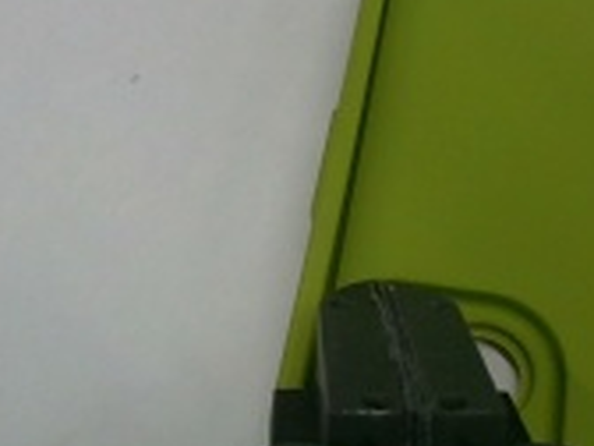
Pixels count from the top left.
(1) Give me the range from the camera to point (x=139, y=348).
Solution: 0.119 m
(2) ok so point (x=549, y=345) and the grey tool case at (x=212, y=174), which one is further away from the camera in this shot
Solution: I don't see any grey tool case in this image.
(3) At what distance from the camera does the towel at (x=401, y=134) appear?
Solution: No towel in view, so I can't say.
(4) So how far away from us is point (x=245, y=19) in this picture?
Solution: 0.151 m
